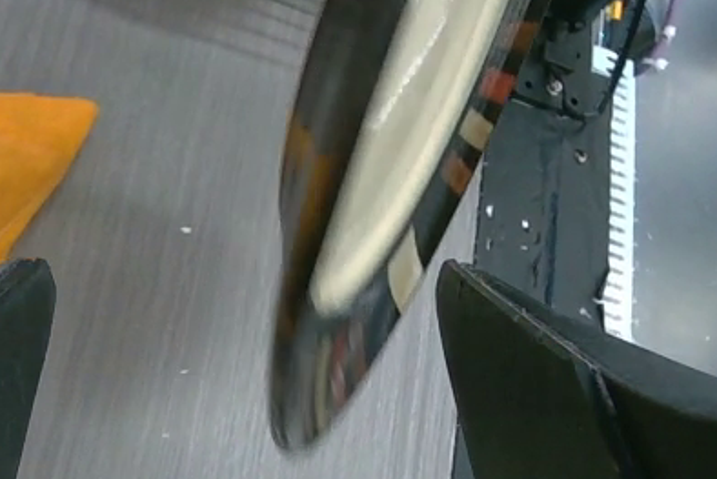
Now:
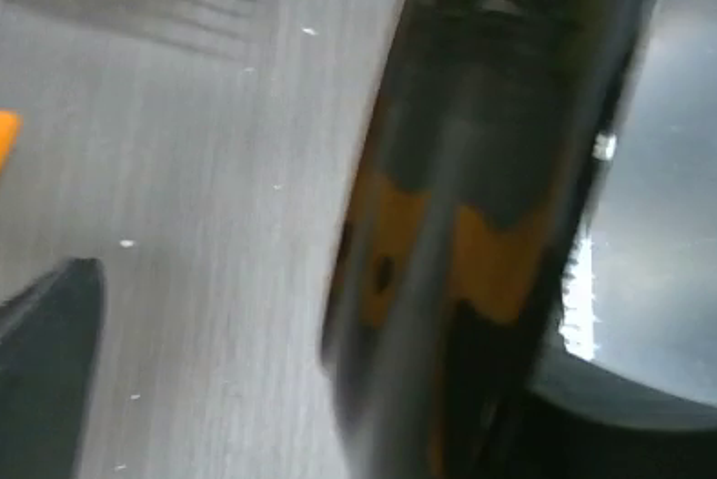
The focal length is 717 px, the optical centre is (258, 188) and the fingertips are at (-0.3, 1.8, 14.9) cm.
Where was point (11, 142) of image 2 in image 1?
[90, 127]
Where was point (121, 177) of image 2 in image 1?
[185, 168]
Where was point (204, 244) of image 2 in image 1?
[257, 236]
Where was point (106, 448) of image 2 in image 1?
[153, 416]
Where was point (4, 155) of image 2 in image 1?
[83, 138]
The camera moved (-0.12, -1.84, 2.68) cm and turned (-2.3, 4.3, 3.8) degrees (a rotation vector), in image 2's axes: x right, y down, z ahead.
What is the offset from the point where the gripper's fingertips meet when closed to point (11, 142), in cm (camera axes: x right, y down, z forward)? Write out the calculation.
Same point in image 1: (90, 127)
Lens distortion: small
Without the rotation = (90, 127) rotated by (2.3, -4.3, -3.8) degrees = (27, 110)
Disparity in y = 110 - 142 = -32 px
Pixels from centre = 110 - 188 = -78 px
Depth = (focal length · move down - pixels from centre · move ahead) / disparity = (717 · (-1.84) - (-78) · 2.68) / (-32) = (-1319.28 - (-209.04)) / (-32) = -1110.24 / (-32) = 34.7 cm
Right of the camera = (x - centre x) · depth / focal length = (11 - 258) · 34.7 / 717 = -12.0 cm
Down from the camera = (y - centre y) · depth / focal length = (142 - 188) · 34.7 / 717 = -2.2 cm
From the fingertips = (right, down, depth) - fingertips = (-12.0, -2.2, 34.7) - (-0.3, 1.8, 14.9) = (-11.7, -4.0, 19.8) cm
Is that point where the fingertips would close? no
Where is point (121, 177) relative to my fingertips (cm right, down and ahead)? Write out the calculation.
Same point in image 1: (185, 168)
Lens distortion: small
Without the rotation = (185, 168) rotated by (2.3, -4.3, -3.8) degrees = (128, 146)
Disparity in y = 146 - 177 = -31 px
Pixels from centre = 146 - 188 = -42 px
Depth = (focal length · move down - pixels from centre · move ahead) / disparity = (717 · (-1.84) - (-42) · 2.68) / (-31) = (-1319.28 - (-112.56)) / (-31) = -1206.72 / (-31) = 38.9 cm
Right of the camera = (x - centre x) · depth / focal length = (121 - 258) · 38.9 / 717 = -7.4 cm
Down from the camera = (y - centre y) · depth / focal length = (177 - 188) · 38.9 / 717 = -0.6 cm
From the fingertips = (right, down, depth) - fingertips = (-7.4, -0.6, 38.9) - (-0.3, 1.8, 14.9) = (-7.1, -2.4, 24.0) cm
Is that point where the fingertips would close? no
